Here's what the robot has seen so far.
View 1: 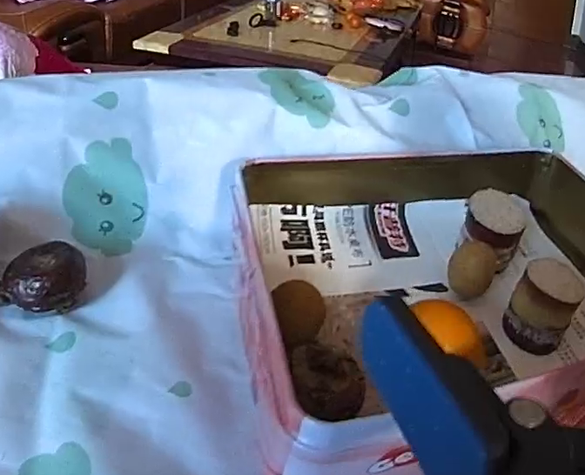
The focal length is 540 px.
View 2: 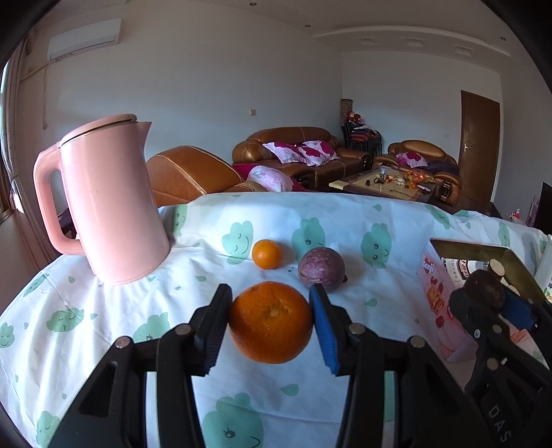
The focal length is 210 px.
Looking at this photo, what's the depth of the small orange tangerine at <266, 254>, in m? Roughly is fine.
0.25 m

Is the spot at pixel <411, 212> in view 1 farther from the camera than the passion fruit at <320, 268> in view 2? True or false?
True

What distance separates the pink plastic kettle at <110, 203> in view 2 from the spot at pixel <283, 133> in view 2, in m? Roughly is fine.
2.82 m

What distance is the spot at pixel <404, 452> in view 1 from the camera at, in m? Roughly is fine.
0.16 m

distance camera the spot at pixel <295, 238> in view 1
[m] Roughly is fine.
0.27 m

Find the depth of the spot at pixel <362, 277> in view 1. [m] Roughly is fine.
0.26 m

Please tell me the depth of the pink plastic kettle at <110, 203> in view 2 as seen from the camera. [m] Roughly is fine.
0.20 m

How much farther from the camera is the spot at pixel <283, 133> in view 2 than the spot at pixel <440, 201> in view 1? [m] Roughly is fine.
2.34 m

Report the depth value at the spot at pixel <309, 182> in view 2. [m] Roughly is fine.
2.16 m

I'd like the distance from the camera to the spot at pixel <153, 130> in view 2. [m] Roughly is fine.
1.72 m

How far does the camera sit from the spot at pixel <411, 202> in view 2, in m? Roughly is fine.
0.26 m

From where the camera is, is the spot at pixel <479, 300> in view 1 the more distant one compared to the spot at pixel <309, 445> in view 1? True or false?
True

